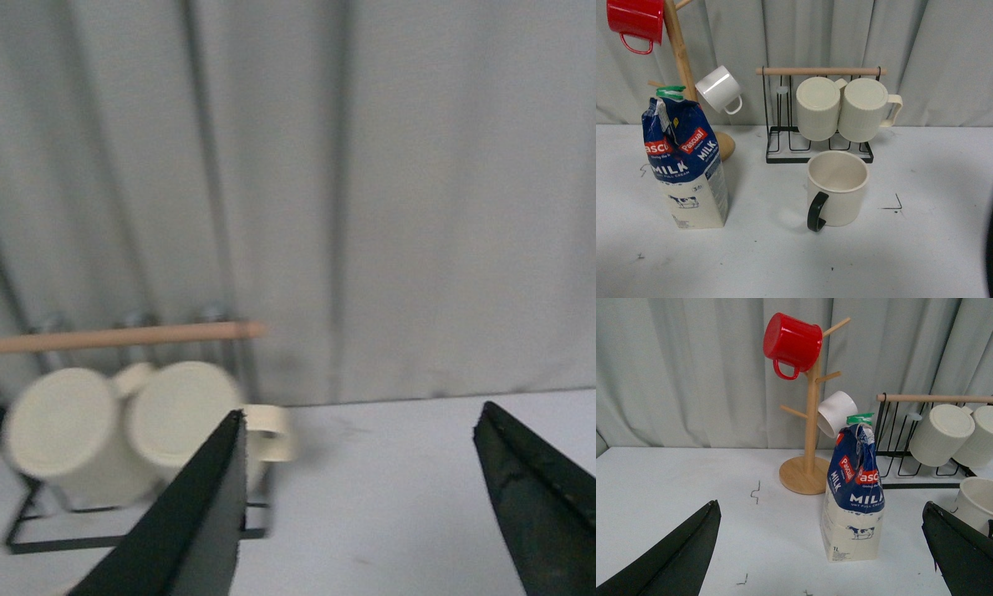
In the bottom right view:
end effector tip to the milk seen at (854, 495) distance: 19.9 centimetres
